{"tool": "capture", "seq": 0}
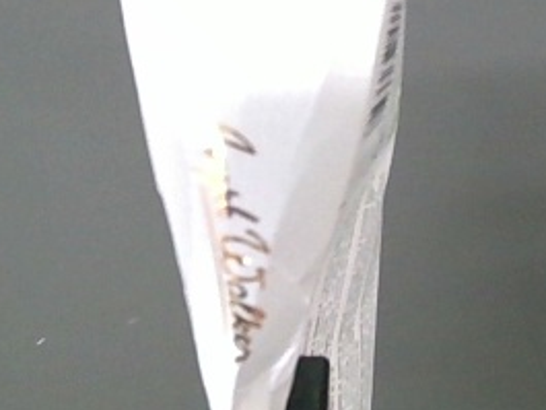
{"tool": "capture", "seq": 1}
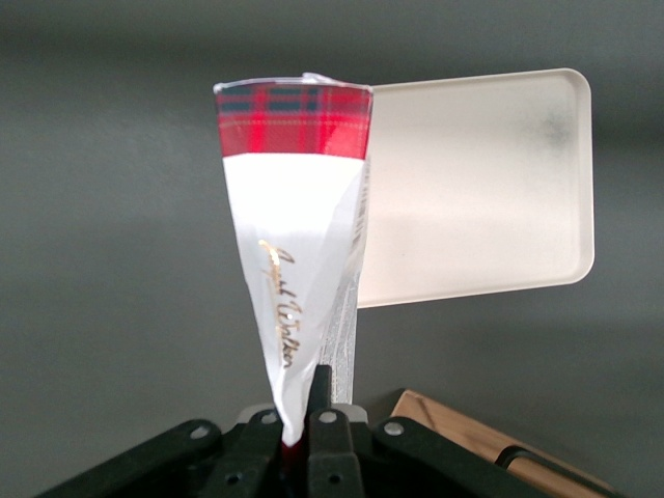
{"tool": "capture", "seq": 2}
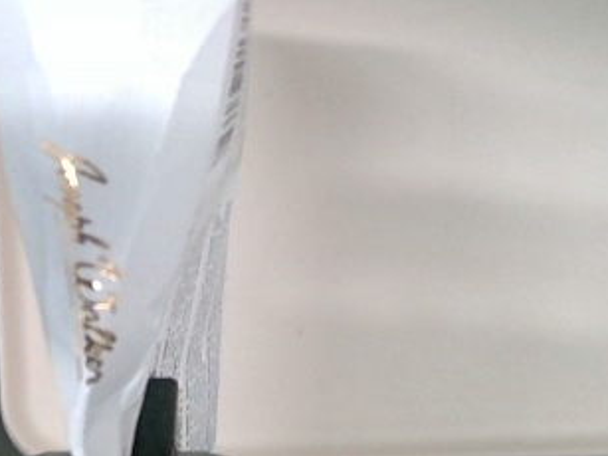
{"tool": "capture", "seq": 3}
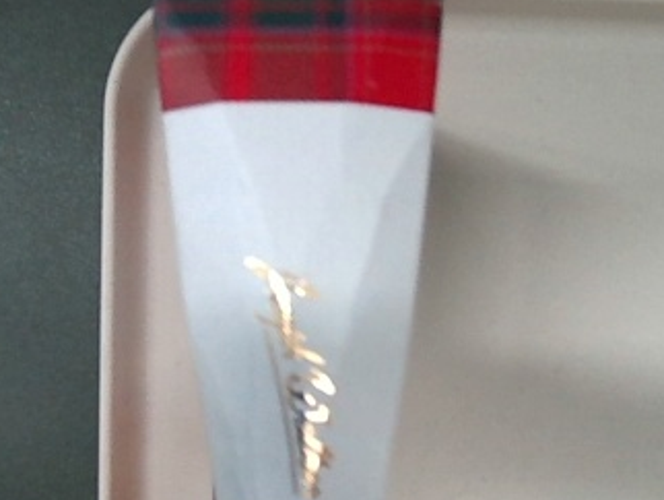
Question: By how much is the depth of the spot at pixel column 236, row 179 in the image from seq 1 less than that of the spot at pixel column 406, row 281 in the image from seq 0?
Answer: 20.1 inches

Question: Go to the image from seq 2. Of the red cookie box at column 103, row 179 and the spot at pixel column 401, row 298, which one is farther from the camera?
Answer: The spot at pixel column 401, row 298

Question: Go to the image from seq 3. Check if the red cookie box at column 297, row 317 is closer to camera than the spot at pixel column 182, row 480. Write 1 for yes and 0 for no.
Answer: 1

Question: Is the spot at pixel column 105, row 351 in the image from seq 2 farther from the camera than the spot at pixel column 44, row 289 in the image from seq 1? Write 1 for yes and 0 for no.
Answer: 0

